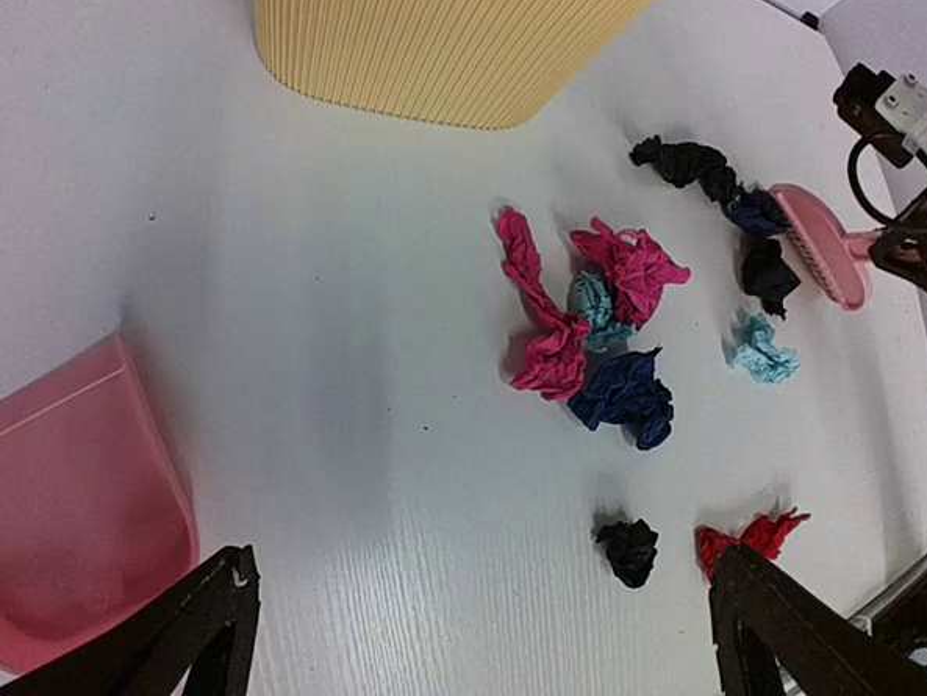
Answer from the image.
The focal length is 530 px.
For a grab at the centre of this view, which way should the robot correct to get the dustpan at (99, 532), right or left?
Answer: left
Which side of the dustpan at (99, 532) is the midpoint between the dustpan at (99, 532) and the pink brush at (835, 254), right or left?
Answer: right
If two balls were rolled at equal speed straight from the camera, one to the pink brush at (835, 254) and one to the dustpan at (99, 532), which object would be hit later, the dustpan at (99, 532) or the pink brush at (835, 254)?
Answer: the pink brush
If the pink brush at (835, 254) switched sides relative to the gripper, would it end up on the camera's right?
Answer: no
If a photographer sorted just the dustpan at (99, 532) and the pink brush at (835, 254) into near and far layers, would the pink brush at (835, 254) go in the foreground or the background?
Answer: the background
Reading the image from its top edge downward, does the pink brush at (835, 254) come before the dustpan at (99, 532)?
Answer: yes
